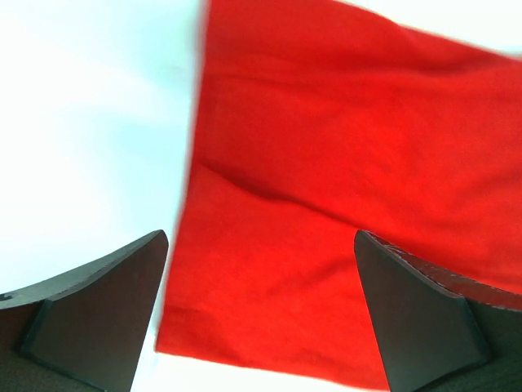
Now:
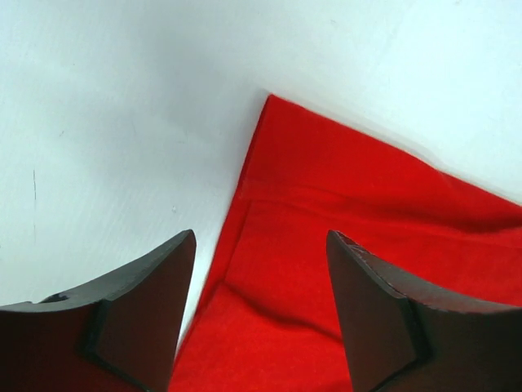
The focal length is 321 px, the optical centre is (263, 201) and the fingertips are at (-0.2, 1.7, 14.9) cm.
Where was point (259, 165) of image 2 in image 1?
[215, 37]
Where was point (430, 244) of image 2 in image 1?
[399, 101]
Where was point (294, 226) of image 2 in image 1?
[262, 98]
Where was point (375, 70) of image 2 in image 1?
out of view
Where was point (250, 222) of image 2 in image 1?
[219, 99]
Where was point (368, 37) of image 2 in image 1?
out of view
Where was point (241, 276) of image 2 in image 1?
[218, 156]
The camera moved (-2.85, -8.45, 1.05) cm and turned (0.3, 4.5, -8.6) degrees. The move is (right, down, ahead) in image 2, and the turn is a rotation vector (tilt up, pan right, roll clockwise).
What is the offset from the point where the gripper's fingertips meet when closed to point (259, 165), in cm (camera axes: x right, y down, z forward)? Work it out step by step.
Same point in image 1: (215, 37)
Lens distortion: small
Without the rotation = (215, 37) rotated by (-0.3, -4.5, 8.6) degrees = (214, 30)
Disparity in y = 30 - 165 = -135 px
Pixels from centre = 30 - 201 = -171 px
Depth = (focal length * move down - pixels from centre * move ahead) / disparity = (321 * (-8.45) - (-171) * 1.05) / (-135) = (-2712.45 - (-179.55)) / (-135) = -2532.9 / (-135) = 18.8 cm
Right of the camera = (x - centre x) * depth / focal length = (259 - 263) * 18.8 / 321 = -0.2 cm
Down from the camera = (y - centre y) * depth / focal length = (165 - 201) * 18.8 / 321 = -2.1 cm
Offset = (right, down, depth) - fingertips = (-0.2, -2.1, 18.8) - (-0.2, 1.7, 14.9) = (0.0, -3.8, 3.9) cm
If I closed now, would that point be between the fingertips? no
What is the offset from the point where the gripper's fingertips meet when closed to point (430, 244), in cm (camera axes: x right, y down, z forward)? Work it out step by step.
Same point in image 1: (399, 101)
Lens distortion: small
Without the rotation = (399, 101) rotated by (-0.3, -4.5, 8.6) degrees = (383, 125)
Disparity in y = 125 - 244 = -119 px
Pixels from centre = 125 - 201 = -76 px
Depth = (focal length * move down - pixels from centre * move ahead) / disparity = (321 * (-8.45) - (-76) * 1.05) / (-119) = (-2712.45 - (-79.8)) / (-119) = -2632.65 / (-119) = 22.1 cm
Right of the camera = (x - centre x) * depth / focal length = (430 - 263) * 22.1 / 321 = 11.5 cm
Down from the camera = (y - centre y) * depth / focal length = (244 - 201) * 22.1 / 321 = 3.0 cm
Offset = (right, down, depth) - fingertips = (11.5, 3.0, 22.1) - (-0.2, 1.7, 14.9) = (11.7, 1.3, 7.2) cm
If I closed now, would that point be between the fingertips? no
